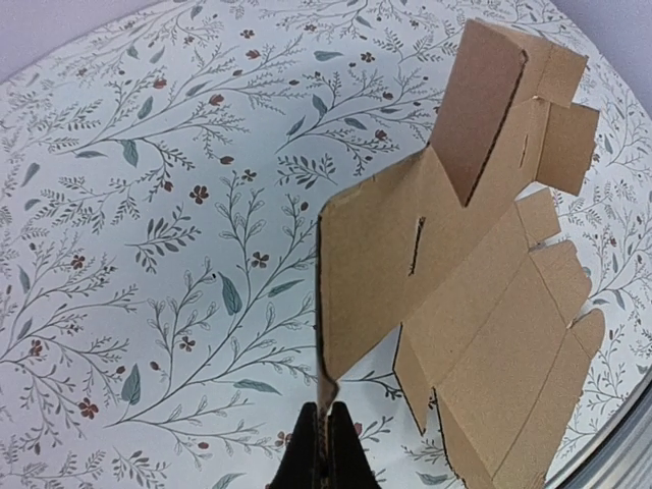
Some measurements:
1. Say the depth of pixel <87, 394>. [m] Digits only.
0.220
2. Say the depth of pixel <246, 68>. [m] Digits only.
0.332
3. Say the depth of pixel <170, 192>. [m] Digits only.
0.281
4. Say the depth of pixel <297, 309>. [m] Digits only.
0.259
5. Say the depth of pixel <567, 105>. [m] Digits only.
0.235
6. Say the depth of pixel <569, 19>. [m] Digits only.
0.460
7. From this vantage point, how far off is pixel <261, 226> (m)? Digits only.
0.278
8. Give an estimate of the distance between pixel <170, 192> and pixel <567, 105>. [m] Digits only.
0.357
